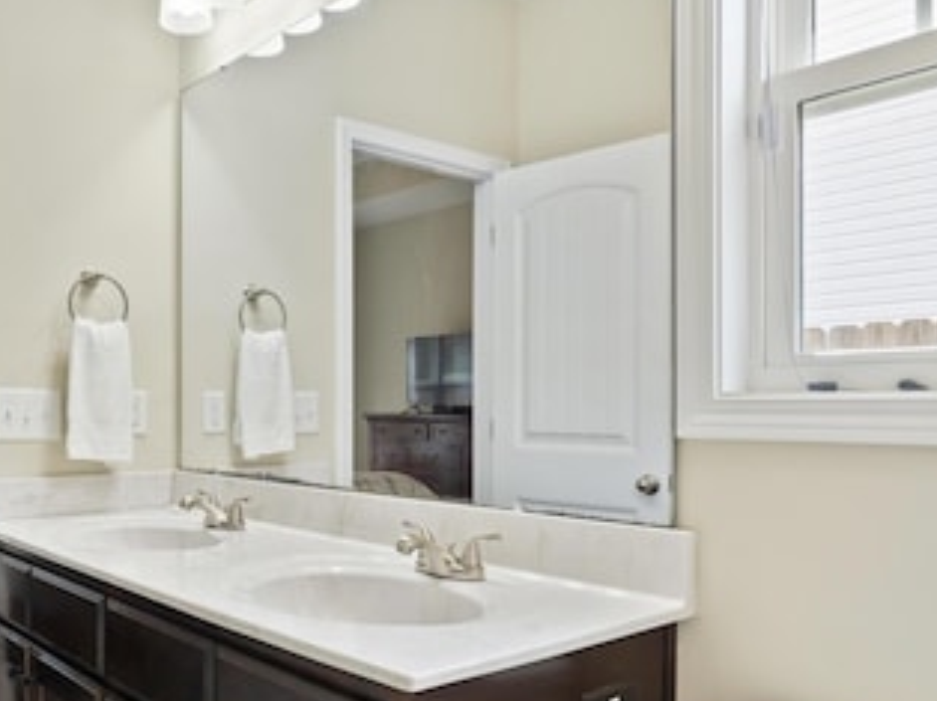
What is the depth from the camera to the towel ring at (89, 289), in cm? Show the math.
Opposite edges: (66, 299), (130, 299)
Real size across the view ≈ 15.9 cm
Size in the image = 130 - 66 = 64 px
Focal length ≈ 910 px
Distance from the camera = focal length · real size / size in the image = 910 · 15.9 / 64 = 226.1 cm
